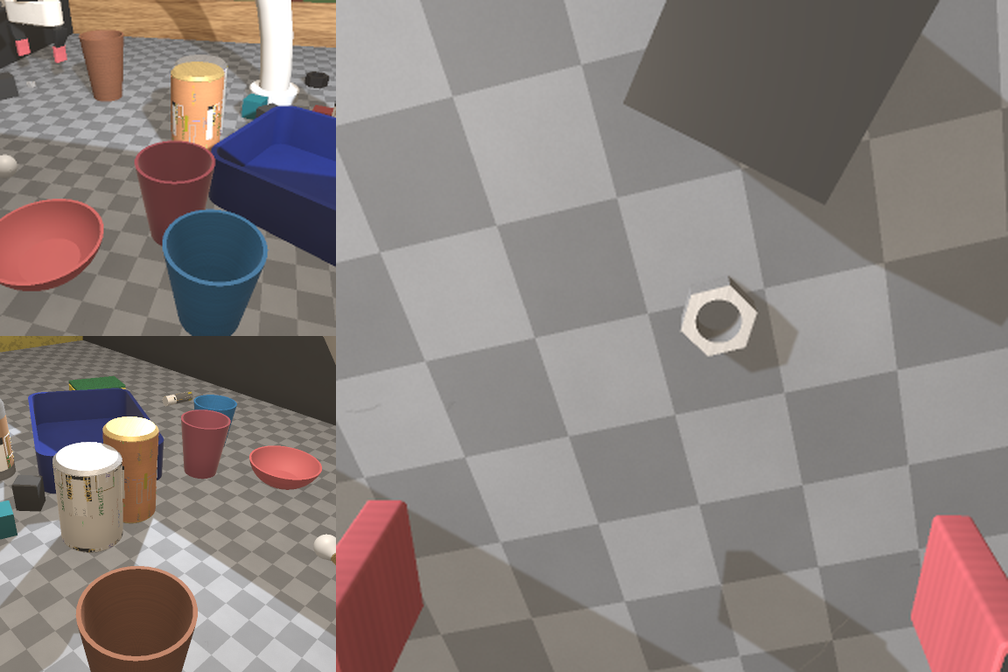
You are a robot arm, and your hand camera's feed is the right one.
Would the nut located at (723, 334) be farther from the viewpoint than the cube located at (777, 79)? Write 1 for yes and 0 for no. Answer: 1
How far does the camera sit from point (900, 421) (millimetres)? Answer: 174 millimetres
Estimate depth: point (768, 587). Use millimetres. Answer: 196 millimetres
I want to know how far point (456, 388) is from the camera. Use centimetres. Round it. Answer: 17 centimetres
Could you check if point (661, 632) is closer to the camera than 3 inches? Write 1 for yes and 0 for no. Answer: 0
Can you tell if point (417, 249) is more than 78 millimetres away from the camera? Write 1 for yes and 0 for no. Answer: 1
